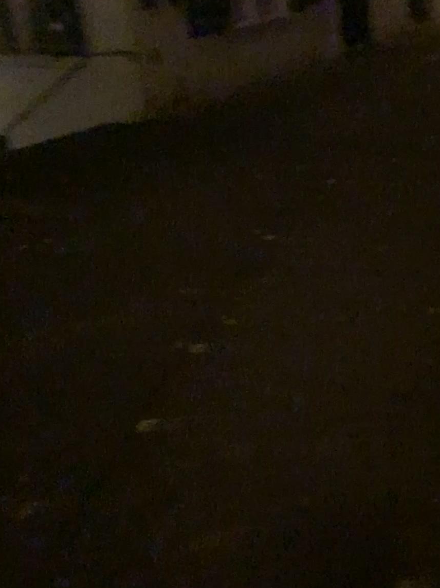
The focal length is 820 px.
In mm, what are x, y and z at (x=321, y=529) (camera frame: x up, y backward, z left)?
(-706, -2549, -310)

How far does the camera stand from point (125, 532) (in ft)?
8.84

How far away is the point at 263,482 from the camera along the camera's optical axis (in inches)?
112

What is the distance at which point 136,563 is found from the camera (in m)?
2.53

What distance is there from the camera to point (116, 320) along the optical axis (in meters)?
4.52

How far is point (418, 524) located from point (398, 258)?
260 cm

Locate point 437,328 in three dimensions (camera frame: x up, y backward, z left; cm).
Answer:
(-16, -385, -103)

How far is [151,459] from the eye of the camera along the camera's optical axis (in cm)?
311

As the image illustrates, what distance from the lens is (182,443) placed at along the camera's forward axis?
3.19 m

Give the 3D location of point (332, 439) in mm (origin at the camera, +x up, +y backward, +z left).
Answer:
(-531, -3049, -416)

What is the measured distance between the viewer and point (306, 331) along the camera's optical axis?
4.08 meters

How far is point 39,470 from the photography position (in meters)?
3.11

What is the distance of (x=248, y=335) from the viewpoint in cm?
414
